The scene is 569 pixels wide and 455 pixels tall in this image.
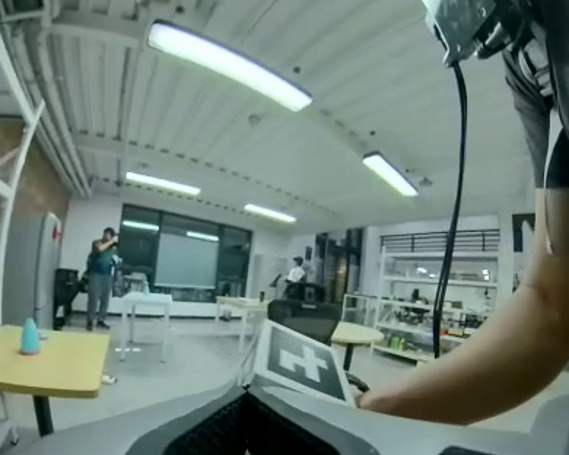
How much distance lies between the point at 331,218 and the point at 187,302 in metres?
4.281

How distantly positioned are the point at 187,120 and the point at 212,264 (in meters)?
3.784

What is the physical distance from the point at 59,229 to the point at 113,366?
1.656 metres

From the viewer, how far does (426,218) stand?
4.224 metres

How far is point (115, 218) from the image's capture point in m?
4.013

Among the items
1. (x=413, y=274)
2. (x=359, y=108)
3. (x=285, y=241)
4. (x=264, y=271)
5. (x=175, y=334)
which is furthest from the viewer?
(x=285, y=241)

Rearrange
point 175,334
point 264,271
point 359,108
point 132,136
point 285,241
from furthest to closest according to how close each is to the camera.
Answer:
point 285,241, point 264,271, point 175,334, point 132,136, point 359,108

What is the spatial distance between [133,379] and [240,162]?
3359mm

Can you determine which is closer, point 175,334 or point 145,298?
point 145,298

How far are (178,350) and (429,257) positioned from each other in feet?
14.538

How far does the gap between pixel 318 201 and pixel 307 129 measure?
2.432 meters

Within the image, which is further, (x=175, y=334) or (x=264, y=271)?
(x=264, y=271)

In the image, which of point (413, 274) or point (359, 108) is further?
point (413, 274)

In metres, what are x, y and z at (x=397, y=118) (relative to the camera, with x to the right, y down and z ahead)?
(1.244, -1.208, 2.331)

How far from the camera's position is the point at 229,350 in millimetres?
2964

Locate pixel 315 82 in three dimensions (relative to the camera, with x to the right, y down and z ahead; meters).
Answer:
(0.329, -1.366, 2.001)

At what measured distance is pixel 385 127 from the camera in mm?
2509

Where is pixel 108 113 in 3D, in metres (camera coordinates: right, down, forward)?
(-2.029, -1.542, 2.115)

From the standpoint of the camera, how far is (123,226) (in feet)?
13.632

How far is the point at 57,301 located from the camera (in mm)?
1660

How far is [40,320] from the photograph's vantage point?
1.075 m

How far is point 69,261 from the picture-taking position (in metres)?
3.217

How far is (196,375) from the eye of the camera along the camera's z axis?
194.8 cm
